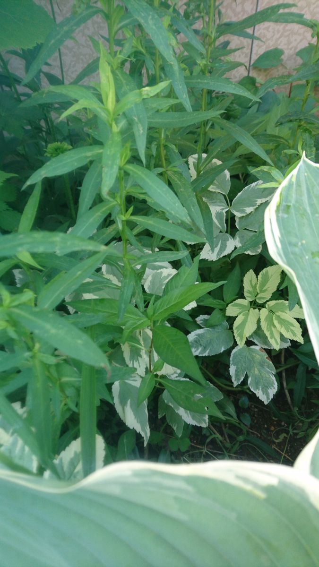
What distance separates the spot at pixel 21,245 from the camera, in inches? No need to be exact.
22 in
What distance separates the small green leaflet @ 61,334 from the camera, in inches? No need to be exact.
22 in
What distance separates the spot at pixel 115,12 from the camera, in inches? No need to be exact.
29 in
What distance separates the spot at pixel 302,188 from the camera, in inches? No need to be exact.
27 in
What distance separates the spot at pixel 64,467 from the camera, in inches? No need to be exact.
27 in
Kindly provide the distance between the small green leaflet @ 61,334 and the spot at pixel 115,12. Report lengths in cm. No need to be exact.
41 cm
